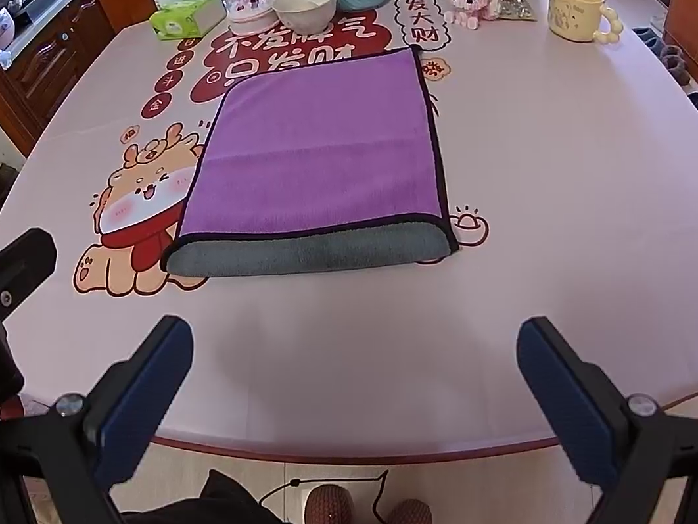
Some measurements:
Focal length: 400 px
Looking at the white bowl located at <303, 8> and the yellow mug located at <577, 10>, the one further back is the white bowl.
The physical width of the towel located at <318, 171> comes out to 29cm.
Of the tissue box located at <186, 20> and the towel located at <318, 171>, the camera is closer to the towel.
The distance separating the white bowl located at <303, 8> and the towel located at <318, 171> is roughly 37cm.
